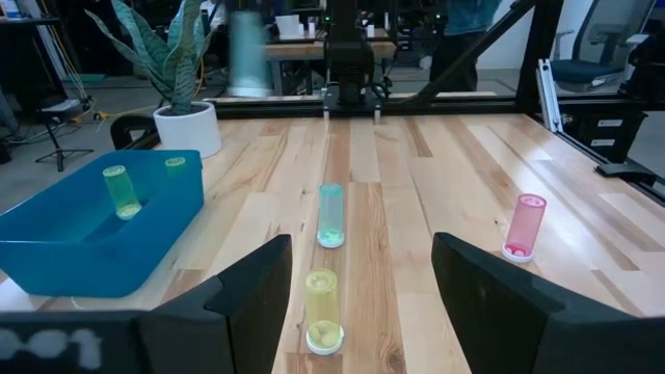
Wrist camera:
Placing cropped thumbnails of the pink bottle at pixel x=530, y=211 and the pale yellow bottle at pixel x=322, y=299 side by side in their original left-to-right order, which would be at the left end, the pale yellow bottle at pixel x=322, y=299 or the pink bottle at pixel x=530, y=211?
the pale yellow bottle

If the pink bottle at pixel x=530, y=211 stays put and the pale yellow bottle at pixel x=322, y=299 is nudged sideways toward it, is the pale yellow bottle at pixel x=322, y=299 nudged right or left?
right

